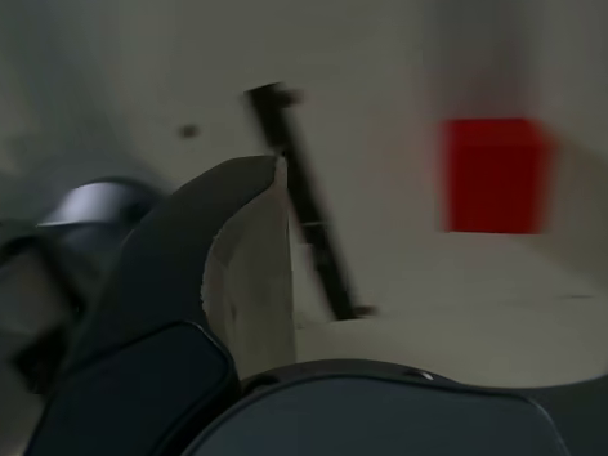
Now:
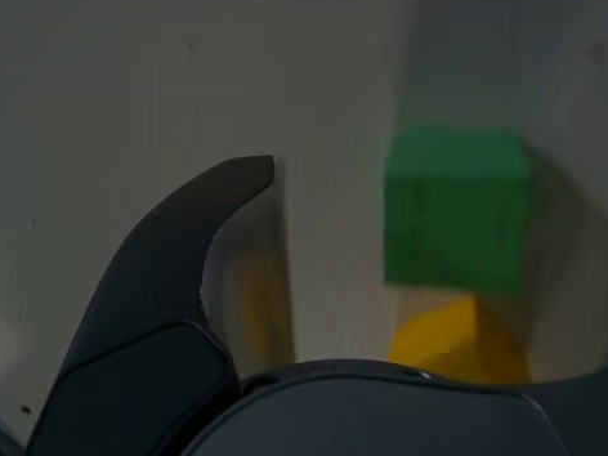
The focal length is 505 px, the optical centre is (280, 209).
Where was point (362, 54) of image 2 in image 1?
out of view
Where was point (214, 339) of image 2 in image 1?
on the gripper
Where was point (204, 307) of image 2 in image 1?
on the gripper
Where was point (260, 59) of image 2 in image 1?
out of view
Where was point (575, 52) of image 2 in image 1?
out of view
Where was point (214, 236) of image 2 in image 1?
on the gripper
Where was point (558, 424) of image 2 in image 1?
on the gripper
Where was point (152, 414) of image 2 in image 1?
on the gripper
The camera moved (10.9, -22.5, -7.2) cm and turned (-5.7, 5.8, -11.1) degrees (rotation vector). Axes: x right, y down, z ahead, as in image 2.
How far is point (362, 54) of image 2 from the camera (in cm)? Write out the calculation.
In image 1: out of view, so can't triangulate
Depth: about 16.9 cm
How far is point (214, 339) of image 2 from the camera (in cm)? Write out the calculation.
In image 1: it moves with the camera, so can't triangulate
Depth: about 7.1 cm
